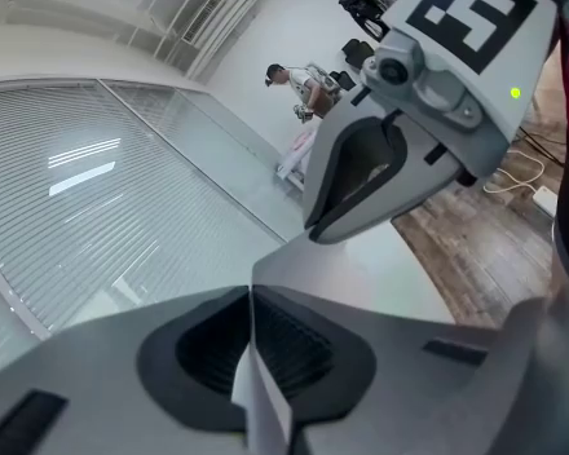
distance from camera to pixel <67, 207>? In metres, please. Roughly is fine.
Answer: The camera is 0.38 metres from pixel <67, 207>.
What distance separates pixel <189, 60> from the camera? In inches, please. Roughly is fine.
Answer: 80 inches or so.
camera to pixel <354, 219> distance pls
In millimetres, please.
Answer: Approximately 120 millimetres.
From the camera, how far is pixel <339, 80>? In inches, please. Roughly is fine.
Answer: The depth is 89 inches.
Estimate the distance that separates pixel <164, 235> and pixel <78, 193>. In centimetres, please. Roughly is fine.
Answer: Roughly 34 centimetres.
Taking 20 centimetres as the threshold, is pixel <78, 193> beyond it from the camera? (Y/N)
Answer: Y
